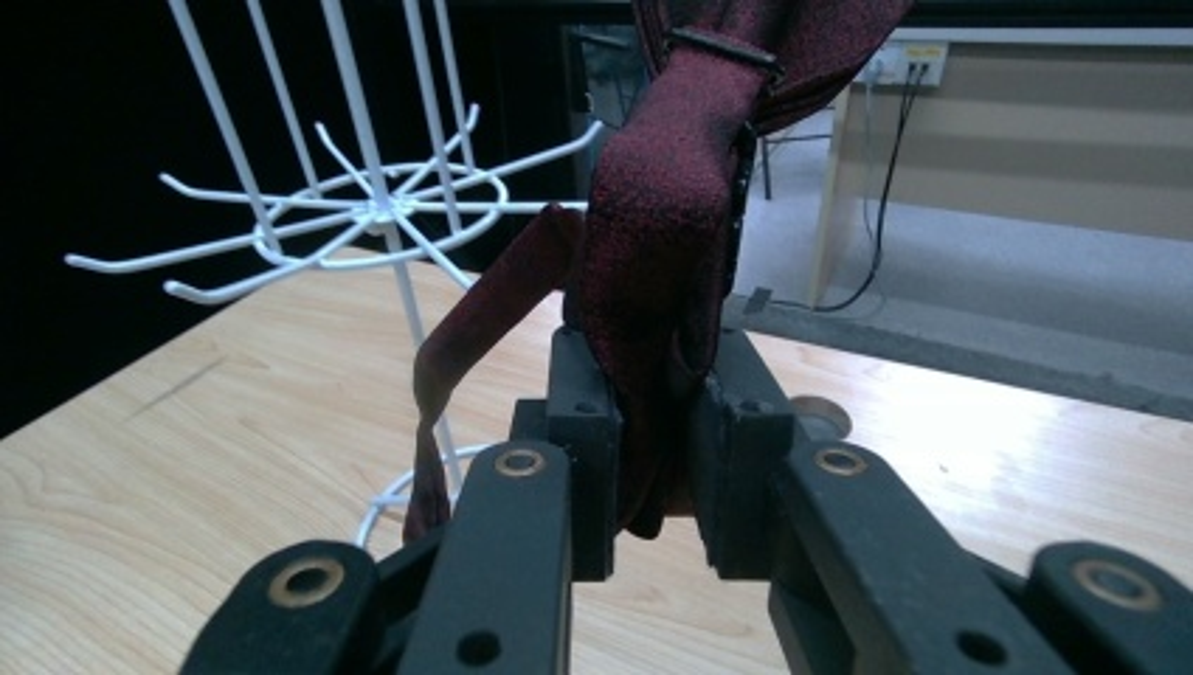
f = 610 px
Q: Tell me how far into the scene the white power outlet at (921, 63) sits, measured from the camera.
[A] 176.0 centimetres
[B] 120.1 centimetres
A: [B]
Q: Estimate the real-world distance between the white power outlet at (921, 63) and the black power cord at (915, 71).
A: 1.7 centimetres
